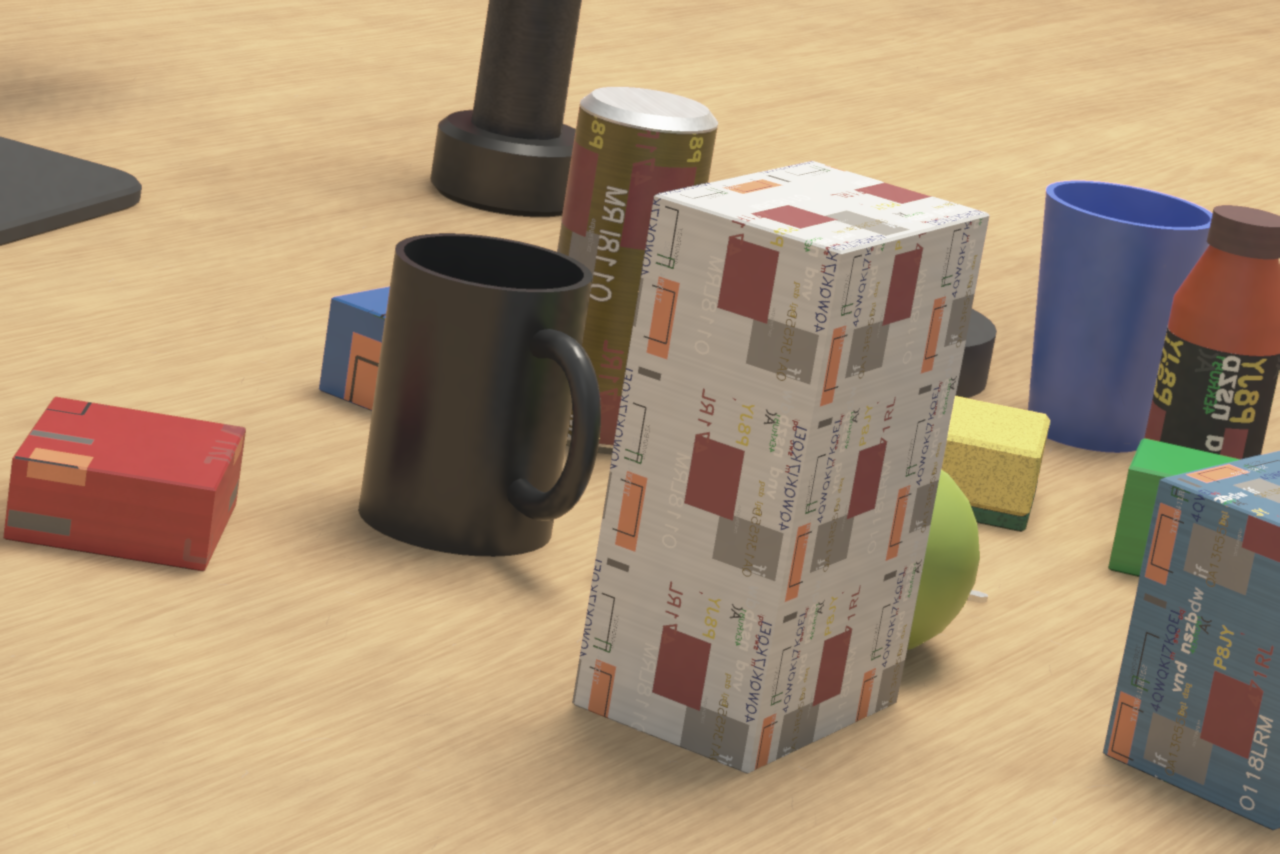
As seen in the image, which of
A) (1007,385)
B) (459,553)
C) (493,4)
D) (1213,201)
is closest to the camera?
(459,553)

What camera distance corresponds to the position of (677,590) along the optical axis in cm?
111.6

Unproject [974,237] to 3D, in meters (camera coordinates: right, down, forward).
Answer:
(0.105, -0.059, 1.137)

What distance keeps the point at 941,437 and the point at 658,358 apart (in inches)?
4.26

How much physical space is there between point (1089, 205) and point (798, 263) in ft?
1.575

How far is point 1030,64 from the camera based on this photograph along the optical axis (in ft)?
7.551

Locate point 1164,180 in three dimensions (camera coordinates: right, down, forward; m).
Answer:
(0.293, -0.138, 2.033)

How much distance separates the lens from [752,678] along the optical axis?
1.106 m

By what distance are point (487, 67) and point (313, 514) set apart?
0.492m

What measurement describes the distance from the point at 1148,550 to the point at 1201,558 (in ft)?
0.065

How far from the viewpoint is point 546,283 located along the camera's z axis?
4.248ft

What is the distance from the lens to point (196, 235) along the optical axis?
5.266 ft

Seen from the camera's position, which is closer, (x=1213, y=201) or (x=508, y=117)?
(x=508, y=117)

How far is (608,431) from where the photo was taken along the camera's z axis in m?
1.390

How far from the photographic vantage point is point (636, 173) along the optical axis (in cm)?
136.0

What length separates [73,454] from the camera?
1208 millimetres

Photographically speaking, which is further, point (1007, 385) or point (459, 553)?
point (1007, 385)
